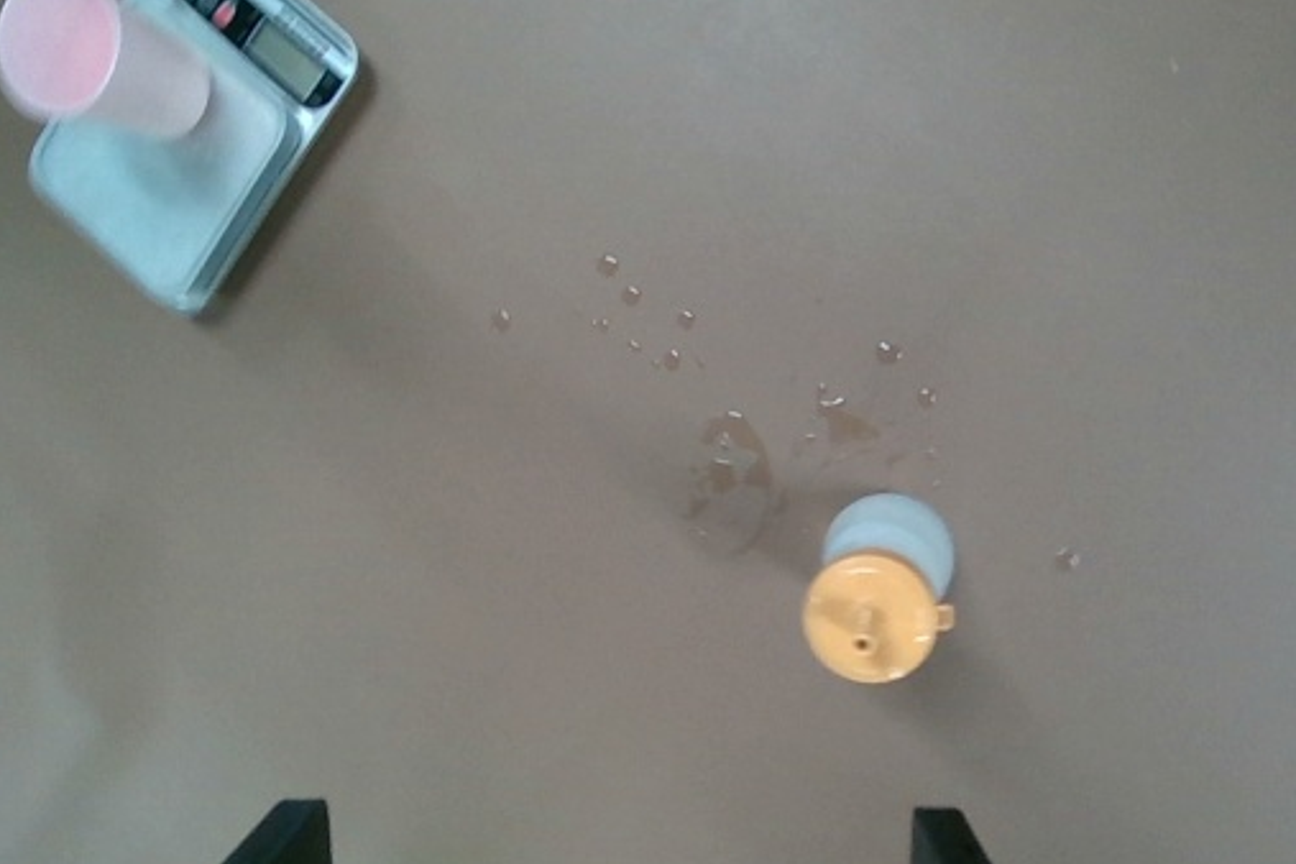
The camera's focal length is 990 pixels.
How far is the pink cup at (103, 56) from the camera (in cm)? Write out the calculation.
Actual size ≈ 7.0 cm
Edge pixels: (54, 119), (137, 15)
Size in pixels = sqrt((137 - 54)^2 + (119 - 15)^2) = 133 px
Distance from the camera = focal length * actual size / size in pixels = 990 * 7.0 / 133 = 52.1 cm
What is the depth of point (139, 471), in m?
0.667
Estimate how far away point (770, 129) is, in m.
0.548
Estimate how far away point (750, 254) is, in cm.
55.7
